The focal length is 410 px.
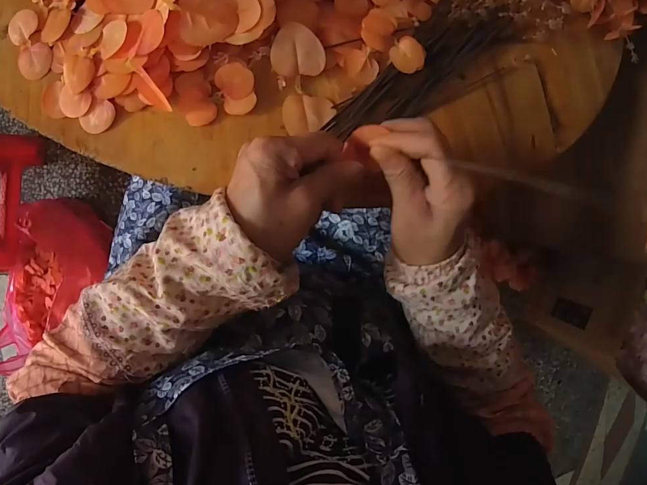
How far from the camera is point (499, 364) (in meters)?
0.306

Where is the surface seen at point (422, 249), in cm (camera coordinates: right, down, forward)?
(6.7, 0.5, 26.9)

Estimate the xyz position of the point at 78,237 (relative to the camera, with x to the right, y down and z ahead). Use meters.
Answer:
(-0.594, -0.013, 0.868)

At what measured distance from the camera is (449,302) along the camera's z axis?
0.282m

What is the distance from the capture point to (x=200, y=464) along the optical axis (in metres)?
0.165

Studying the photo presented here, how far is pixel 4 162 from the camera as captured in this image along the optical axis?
0.730 m

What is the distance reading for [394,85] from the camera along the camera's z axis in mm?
316

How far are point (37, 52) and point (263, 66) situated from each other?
203 millimetres

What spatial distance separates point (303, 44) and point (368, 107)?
0.233 feet

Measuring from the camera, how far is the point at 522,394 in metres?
0.316

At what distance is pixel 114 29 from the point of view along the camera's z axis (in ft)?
0.846

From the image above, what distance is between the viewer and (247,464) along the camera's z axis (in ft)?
0.560

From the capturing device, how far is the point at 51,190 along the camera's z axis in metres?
0.933

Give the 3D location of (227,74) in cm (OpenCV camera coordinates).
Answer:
(-6.8, -12.9, 28.6)
